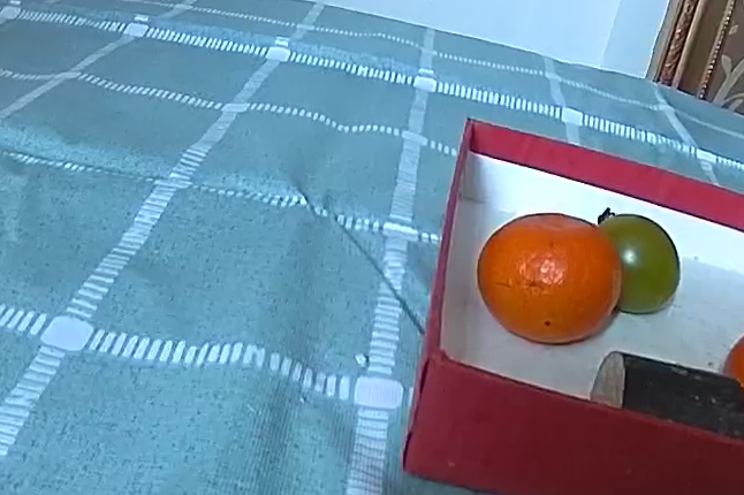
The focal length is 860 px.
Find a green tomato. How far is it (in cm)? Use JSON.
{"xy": [647, 254], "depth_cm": 29.0}
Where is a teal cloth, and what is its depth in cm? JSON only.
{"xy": [14, 296], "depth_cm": 22.1}
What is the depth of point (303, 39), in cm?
52.8
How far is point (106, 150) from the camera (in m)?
0.313
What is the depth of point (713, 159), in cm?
52.1
